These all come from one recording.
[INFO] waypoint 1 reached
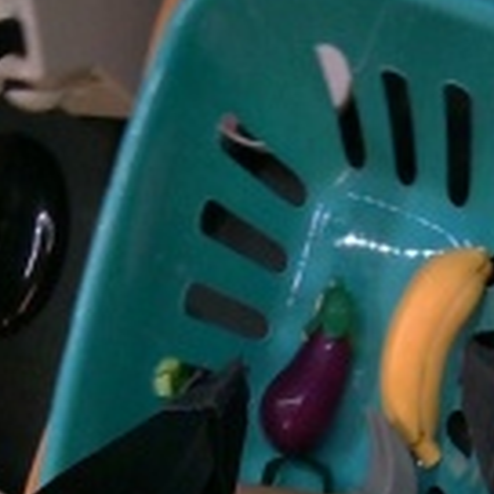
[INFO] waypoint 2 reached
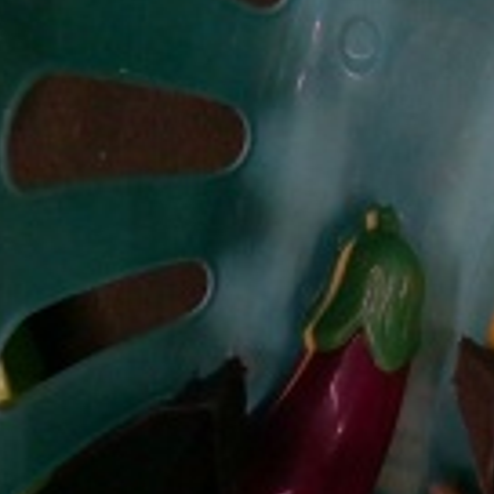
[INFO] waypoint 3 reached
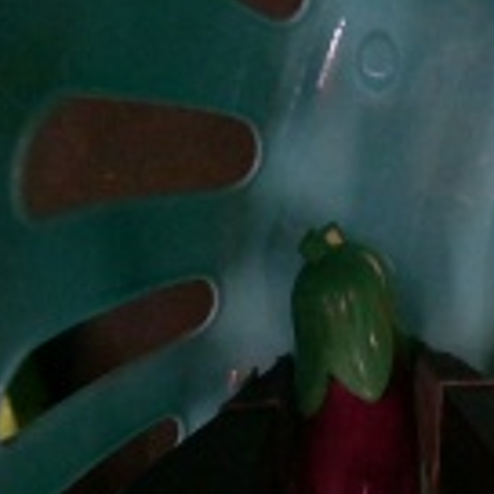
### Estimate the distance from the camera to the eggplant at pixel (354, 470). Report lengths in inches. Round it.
5

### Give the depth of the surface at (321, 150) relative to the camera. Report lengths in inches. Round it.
6

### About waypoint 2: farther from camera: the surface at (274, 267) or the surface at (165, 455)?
surface at (274, 267)

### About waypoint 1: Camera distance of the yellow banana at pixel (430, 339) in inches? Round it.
11

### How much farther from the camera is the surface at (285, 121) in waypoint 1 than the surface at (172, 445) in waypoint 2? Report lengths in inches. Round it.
9

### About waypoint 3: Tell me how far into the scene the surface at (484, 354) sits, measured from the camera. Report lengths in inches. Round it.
6

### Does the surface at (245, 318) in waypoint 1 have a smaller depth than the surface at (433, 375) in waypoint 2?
No

